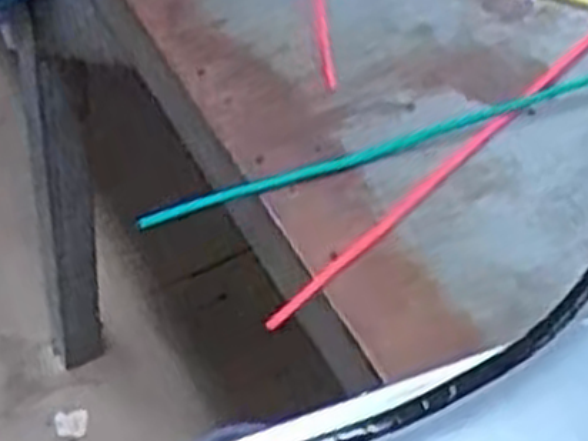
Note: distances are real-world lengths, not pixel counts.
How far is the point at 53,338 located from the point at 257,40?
666 mm

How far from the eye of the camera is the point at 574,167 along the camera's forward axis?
52.1cm

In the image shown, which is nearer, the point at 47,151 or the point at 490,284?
the point at 490,284

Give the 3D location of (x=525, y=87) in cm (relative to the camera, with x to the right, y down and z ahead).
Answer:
(11.2, -6.4, 54.5)

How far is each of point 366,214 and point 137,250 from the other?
0.573 m

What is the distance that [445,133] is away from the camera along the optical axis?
1.713 ft

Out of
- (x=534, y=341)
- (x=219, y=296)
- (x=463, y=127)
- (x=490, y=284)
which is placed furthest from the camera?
(x=219, y=296)

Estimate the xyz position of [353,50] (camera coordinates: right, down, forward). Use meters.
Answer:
(0.029, -0.082, 0.540)

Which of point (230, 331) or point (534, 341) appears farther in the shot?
point (230, 331)

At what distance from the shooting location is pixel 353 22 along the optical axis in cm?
54.9

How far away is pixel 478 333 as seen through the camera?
0.458 metres

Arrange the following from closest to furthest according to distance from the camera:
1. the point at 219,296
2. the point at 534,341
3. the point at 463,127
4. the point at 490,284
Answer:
the point at 534,341 < the point at 490,284 < the point at 463,127 < the point at 219,296

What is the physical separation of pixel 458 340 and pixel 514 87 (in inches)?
5.87

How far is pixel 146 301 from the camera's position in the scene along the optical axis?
1082mm

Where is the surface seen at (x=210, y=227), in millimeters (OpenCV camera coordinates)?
(-77, 7, 1035)

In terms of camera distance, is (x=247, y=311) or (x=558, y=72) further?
(x=247, y=311)

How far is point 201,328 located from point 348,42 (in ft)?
2.026

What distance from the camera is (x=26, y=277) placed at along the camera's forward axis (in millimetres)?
1134

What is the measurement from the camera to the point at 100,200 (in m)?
0.965

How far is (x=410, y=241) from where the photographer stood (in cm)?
48.2

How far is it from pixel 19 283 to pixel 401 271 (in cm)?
74.0

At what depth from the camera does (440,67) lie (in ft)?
1.799
